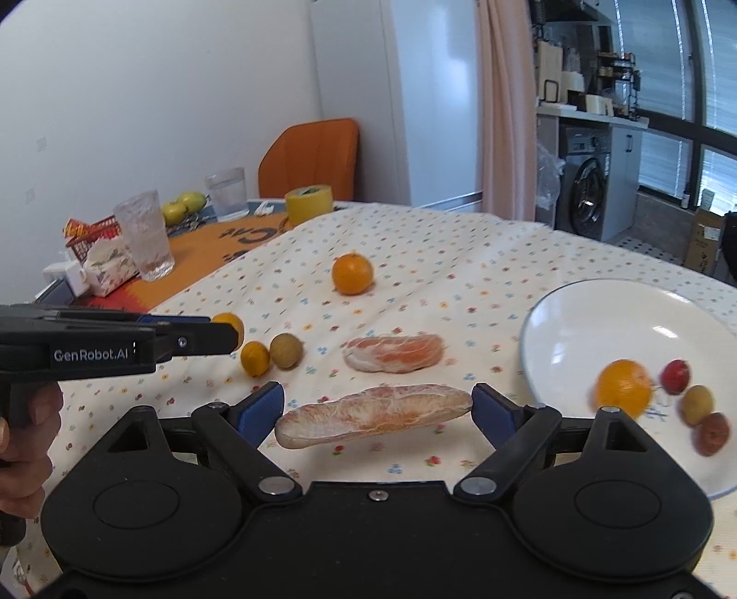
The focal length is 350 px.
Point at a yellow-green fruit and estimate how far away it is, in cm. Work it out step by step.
Position in the image: (285, 350)
Edge pixels: (274, 338), (298, 362)
Size in the image = √((298 − 274)² + (362 − 338)²) = 34 px
True size ≈ 2.6 cm
Depth = focal length × true size / size in the image = 350 × 2.6 / 34 = 26.8 cm
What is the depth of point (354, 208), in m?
0.562
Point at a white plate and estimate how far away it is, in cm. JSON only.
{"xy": [587, 325], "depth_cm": 23.3}
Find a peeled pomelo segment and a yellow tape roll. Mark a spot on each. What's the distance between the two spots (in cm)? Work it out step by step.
Peeled pomelo segment: at (367, 354), depth ≈ 23.7 cm
Yellow tape roll: at (305, 202), depth ≈ 52.5 cm
Difference across the image ≈ 22.5 cm
Depth difference = 52.5 − 23.7 = 28.8 cm
Total distance = √(difference across the image² + depth difference²) = √(22.5² + 28.8²) = 36.5 cm
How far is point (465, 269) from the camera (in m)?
0.340
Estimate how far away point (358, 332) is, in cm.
28.2
